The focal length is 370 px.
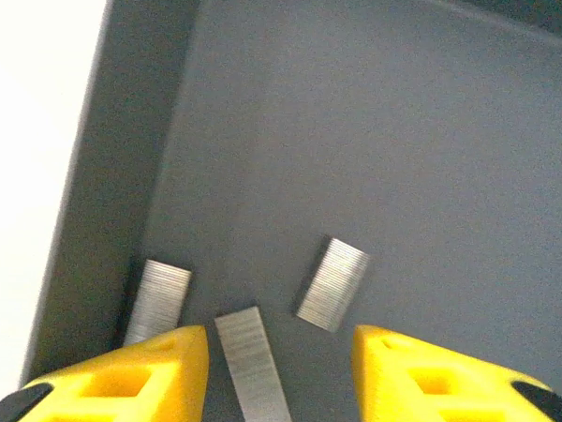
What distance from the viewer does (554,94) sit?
0.385 ft

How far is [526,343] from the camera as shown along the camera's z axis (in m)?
0.122

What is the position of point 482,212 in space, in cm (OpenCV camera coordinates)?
(6.4, 0.0, 11.7)

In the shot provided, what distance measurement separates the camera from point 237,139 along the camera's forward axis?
105mm

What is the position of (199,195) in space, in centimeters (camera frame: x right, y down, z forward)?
(-2.3, -0.4, 10.5)

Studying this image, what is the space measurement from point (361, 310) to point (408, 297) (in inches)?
0.62

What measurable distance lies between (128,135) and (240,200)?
36 millimetres

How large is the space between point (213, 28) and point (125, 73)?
3.8 centimetres

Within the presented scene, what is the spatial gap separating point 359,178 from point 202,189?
4.6cm

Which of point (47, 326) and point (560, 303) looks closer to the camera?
point (47, 326)

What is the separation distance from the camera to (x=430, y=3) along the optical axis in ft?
0.361

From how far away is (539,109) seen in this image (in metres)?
0.117

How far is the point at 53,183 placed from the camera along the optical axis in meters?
0.102

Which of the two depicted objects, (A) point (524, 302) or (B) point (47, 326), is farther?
(A) point (524, 302)

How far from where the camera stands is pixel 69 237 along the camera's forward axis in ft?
0.225

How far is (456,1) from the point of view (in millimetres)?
111

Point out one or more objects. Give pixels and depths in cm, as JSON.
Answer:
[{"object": "dark grey tray", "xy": [428, 151], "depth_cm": 11.3}]

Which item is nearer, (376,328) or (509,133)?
(376,328)
